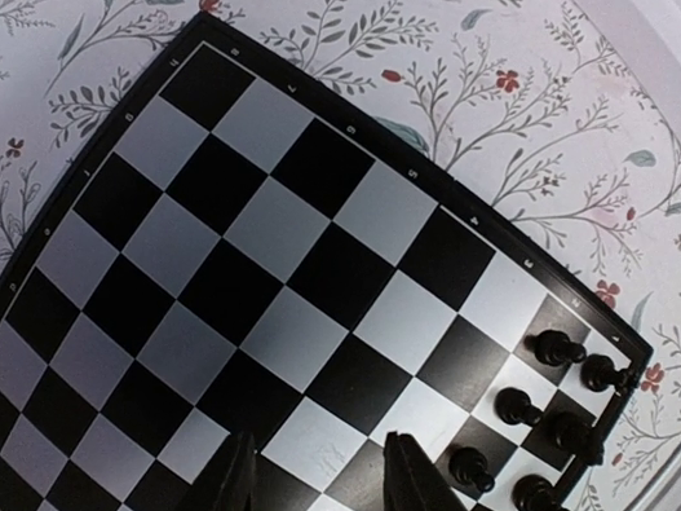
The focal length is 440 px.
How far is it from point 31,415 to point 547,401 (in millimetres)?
235

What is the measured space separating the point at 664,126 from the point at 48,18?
371 mm

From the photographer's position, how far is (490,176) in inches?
7.86

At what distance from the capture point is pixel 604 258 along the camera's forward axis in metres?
0.20

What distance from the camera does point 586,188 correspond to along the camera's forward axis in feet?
0.67

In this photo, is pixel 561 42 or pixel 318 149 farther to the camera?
pixel 561 42

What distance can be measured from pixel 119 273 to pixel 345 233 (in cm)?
9.5

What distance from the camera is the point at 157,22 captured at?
0.626ft

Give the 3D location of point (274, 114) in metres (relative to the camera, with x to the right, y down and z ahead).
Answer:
(-0.027, -0.059, 0.176)

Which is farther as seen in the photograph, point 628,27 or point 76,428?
point 628,27

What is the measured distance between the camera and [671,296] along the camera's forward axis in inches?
8.11

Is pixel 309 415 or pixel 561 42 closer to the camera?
pixel 309 415

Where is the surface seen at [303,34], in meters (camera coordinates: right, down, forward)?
(-0.018, -0.108, 0.196)

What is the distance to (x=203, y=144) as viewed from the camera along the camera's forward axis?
0.568 ft

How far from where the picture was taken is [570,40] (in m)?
0.21

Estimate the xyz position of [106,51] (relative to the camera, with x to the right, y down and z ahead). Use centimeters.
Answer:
(-12.0, -10.4, 18.8)

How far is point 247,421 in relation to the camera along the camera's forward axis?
16.8cm

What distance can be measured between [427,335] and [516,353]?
42 millimetres

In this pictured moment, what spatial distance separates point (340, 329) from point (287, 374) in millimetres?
28

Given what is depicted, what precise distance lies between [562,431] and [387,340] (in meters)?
0.09

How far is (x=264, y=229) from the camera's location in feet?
0.57
